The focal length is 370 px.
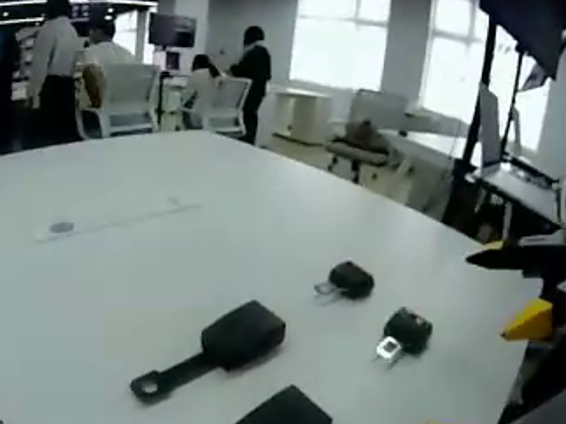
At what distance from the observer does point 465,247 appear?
2.504 ft

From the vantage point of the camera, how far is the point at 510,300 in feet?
1.88

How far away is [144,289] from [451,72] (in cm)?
520.4

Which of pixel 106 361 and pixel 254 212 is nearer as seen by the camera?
pixel 106 361

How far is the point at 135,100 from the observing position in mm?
2778

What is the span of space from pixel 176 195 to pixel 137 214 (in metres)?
0.13

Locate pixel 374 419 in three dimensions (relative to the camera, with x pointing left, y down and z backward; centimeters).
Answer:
(-9.3, 18.5, -30.0)

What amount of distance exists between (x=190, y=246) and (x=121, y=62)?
2.69m

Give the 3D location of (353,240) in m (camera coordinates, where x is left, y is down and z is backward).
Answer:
(-0.128, 0.050, -0.670)

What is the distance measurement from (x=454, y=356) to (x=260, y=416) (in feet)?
0.92

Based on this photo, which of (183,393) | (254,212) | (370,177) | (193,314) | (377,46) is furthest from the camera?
(377,46)

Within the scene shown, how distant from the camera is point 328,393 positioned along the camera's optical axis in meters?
0.32

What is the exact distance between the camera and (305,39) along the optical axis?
578.8cm

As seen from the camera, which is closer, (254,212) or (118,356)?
(118,356)

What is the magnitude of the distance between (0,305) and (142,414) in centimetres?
22.4

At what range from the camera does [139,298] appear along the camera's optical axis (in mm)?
398

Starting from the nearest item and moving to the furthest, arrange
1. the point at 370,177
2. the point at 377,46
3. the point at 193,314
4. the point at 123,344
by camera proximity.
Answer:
the point at 123,344
the point at 193,314
the point at 370,177
the point at 377,46

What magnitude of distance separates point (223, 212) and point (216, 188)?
0.464ft

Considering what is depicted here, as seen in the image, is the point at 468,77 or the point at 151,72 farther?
the point at 468,77

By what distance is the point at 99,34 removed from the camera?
2665 mm

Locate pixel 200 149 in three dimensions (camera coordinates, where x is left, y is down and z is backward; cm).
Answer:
(25.2, -19.7, -113.8)

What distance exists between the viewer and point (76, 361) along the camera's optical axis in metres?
0.28

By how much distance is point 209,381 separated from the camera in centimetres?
30.7
